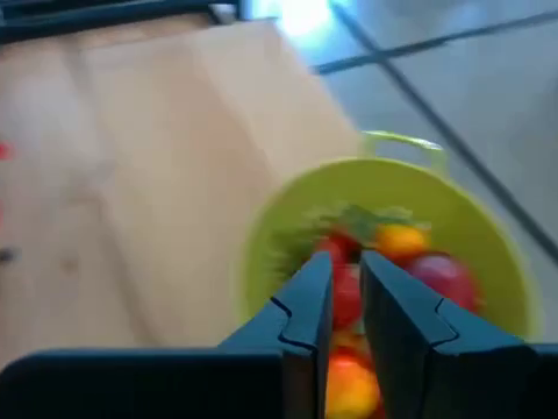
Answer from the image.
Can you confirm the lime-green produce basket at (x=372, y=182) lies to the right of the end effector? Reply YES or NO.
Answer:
YES
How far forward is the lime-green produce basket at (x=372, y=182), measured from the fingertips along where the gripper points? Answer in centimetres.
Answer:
About 12.7 cm
